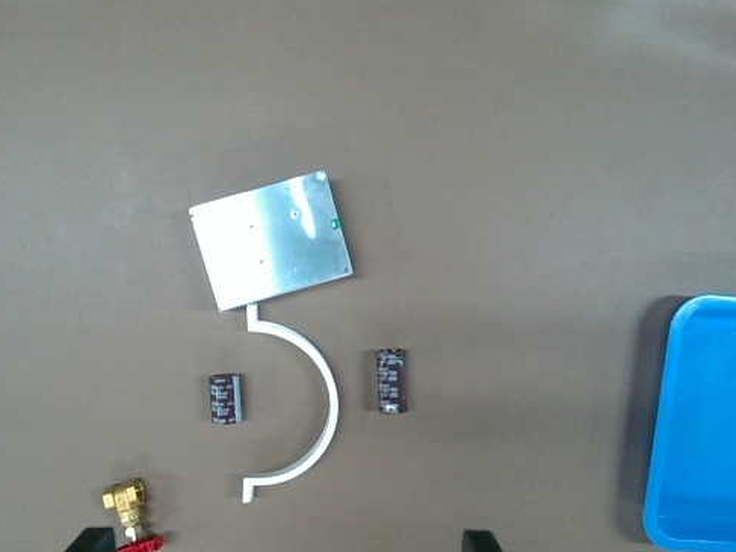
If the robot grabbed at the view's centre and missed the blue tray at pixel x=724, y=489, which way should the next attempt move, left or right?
Right.
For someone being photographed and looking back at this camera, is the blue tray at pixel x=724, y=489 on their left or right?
Left.
